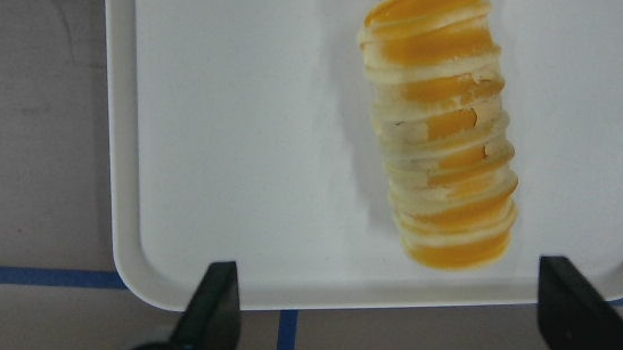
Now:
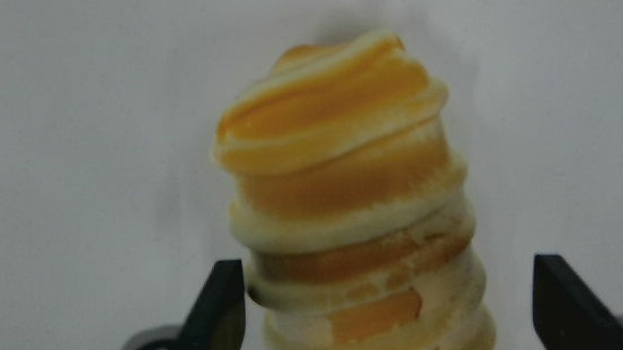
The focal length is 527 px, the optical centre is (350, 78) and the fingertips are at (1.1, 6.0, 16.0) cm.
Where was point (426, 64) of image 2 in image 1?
out of view
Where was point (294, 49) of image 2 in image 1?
out of view
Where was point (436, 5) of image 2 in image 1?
out of view
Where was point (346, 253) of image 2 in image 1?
[439, 83]
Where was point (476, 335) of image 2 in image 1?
[504, 146]
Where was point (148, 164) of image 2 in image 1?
[308, 51]
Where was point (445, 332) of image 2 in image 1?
[490, 134]
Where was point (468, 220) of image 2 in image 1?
[502, 77]
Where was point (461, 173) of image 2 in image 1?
[499, 49]
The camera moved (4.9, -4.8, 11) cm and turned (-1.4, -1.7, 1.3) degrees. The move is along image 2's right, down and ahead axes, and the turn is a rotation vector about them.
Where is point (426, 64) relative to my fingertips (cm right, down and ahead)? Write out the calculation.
Match in image 1: out of view, so can't triangulate
Estimated depth ≈ 16.5 cm
Right of the camera = (x - centre x) * depth / focal length = (426 - 350) * 16.5 / 527 = 2.4 cm
Down from the camera = (y - centre y) * depth / focal length = (64 - 78) * 16.5 / 527 = -0.4 cm
From the fingertips = (right, down, depth) - fingertips = (2.4, -0.4, 16.5) - (1.1, 6.0, 16.0) = (1.3, -6.4, 0.5) cm
Would the fingertips close on that exact spot? no
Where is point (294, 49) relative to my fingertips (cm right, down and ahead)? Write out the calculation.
Match in image 1: out of view, so can't triangulate
Estimated depth ≈ 14.4 cm
Right of the camera = (x - centre x) * depth / focal length = (294 - 350) * 14.4 / 527 = -1.5 cm
Down from the camera = (y - centre y) * depth / focal length = (49 - 78) * 14.4 / 527 = -0.8 cm
From the fingertips = (right, down, depth) - fingertips = (-1.5, -0.8, 14.4) - (1.1, 6.0, 16.0) = (-2.6, -6.8, -1.6) cm
Would the fingertips close on that exact spot? no
